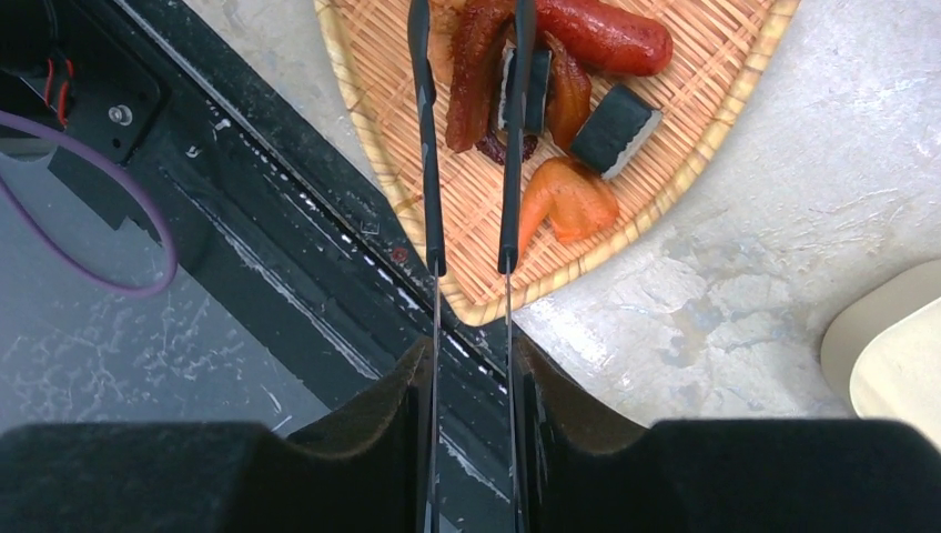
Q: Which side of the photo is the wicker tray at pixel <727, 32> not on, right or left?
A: Left.
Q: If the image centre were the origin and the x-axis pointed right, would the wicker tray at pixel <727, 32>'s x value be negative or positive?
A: Positive.
